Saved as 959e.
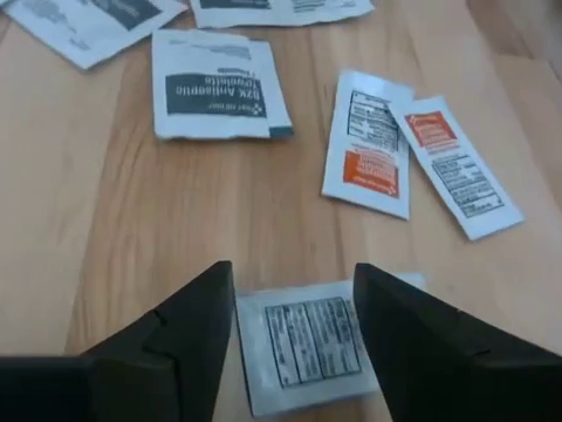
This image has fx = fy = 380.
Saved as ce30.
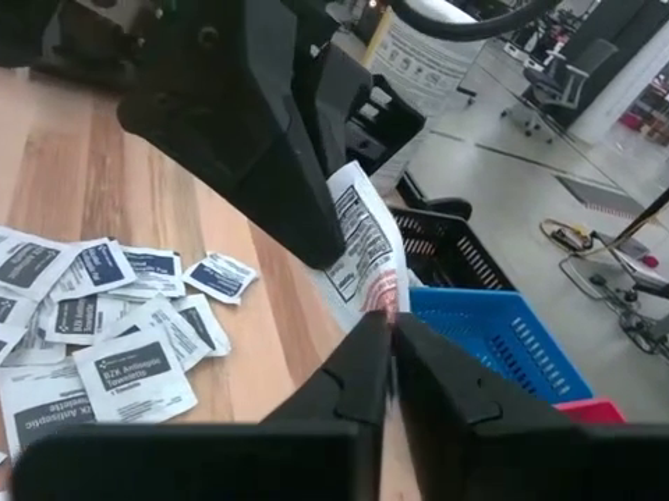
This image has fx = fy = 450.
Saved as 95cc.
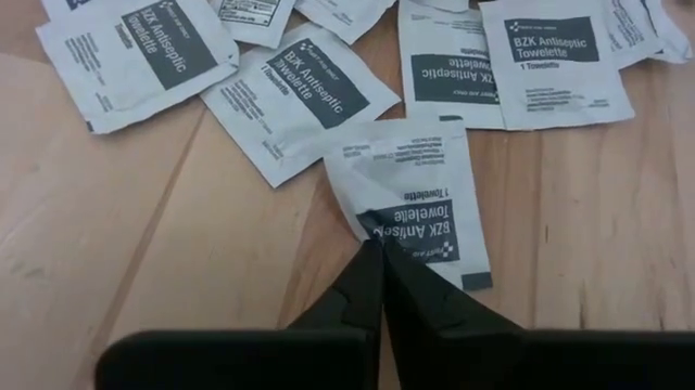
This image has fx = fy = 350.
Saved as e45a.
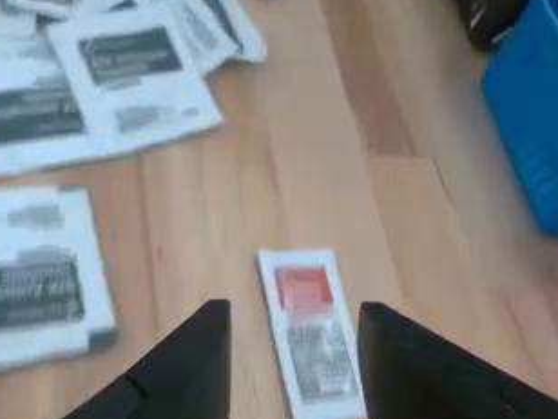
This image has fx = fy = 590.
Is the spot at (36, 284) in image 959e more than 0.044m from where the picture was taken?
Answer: yes
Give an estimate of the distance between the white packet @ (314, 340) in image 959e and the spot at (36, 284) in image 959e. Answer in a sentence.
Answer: From the white packet @ (314, 340) in image 959e to the spot at (36, 284) in image 959e it is 0.073m.
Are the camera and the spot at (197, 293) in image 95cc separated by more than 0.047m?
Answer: yes
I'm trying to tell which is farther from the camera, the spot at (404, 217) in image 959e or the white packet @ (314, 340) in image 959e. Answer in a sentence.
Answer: Of the two, the spot at (404, 217) in image 959e and the white packet @ (314, 340) in image 959e, the farther is the spot at (404, 217) in image 959e.
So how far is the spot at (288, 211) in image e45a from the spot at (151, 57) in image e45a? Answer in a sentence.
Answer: The Euclidean distance from the spot at (288, 211) in image e45a to the spot at (151, 57) in image e45a measures 0.081m.
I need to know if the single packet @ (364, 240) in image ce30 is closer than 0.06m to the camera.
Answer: no
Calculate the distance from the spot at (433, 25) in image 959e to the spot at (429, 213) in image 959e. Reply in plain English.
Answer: Straight-line distance, the spot at (433, 25) in image 959e to the spot at (429, 213) in image 959e: 0.108m.
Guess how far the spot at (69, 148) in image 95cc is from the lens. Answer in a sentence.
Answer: The distance between the lens and the spot at (69, 148) in image 95cc is 0.117m.
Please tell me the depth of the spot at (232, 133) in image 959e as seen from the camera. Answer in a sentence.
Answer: The spot at (232, 133) in image 959e sits 0.125m from the camera.
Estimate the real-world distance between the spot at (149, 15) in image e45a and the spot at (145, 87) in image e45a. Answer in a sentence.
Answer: The straight-line distance between the spot at (149, 15) in image e45a and the spot at (145, 87) in image e45a is 0.034m.
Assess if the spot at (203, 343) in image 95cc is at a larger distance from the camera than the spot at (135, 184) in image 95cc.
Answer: no
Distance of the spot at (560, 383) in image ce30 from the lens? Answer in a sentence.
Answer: The spot at (560, 383) in image ce30 appears at a camera distance of 0.368m.
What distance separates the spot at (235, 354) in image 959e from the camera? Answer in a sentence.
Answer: The distance between the lens and the spot at (235, 354) in image 959e is 0.098m.
